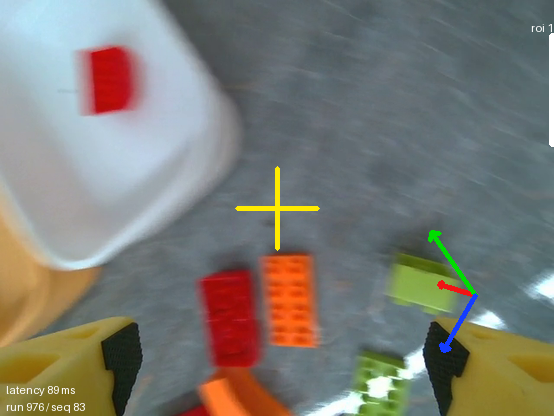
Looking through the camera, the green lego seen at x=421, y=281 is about 183 mm away.
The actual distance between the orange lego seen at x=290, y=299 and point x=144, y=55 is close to 214 mm.
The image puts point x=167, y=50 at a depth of 253 mm.
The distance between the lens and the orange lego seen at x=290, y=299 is 229 mm.
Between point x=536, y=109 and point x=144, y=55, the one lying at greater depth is point x=144, y=55.
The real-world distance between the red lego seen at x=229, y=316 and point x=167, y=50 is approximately 201 mm.
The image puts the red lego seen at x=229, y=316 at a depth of 234 mm.
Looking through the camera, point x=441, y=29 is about 200 mm away.
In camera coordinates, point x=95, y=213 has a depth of 273 mm.
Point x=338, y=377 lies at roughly 234 mm from the camera.
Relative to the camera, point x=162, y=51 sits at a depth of 254 mm.
